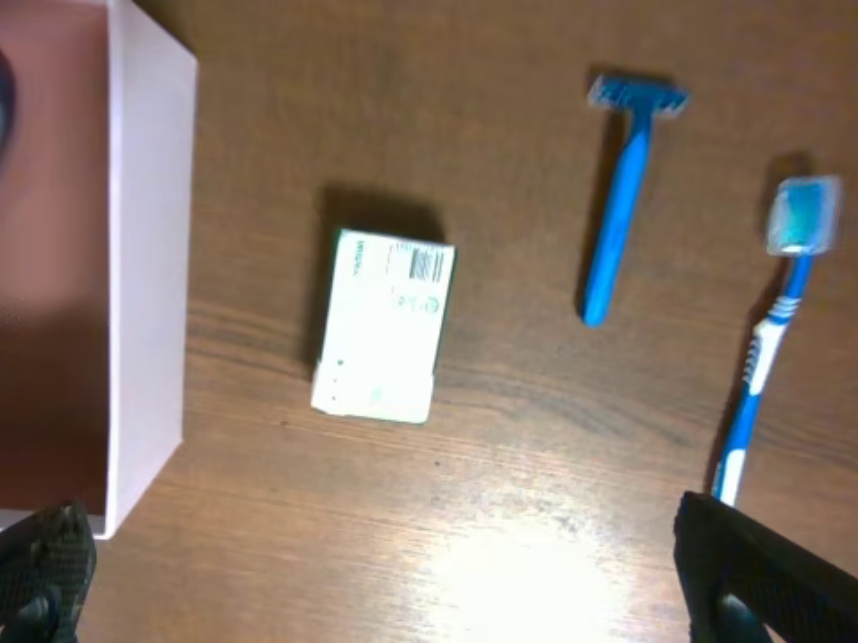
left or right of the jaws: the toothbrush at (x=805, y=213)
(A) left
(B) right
(B) right
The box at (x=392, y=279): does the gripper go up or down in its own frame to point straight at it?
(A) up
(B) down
(B) down
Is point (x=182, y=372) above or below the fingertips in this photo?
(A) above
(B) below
(A) above
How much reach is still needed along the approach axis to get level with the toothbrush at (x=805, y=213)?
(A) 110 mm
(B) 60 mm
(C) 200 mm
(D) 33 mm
(C) 200 mm
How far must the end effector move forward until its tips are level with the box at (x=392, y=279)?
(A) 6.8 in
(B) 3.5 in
(A) 6.8 in
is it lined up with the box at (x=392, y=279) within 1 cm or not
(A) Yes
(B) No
(B) No
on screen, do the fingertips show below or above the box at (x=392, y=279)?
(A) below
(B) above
(A) below
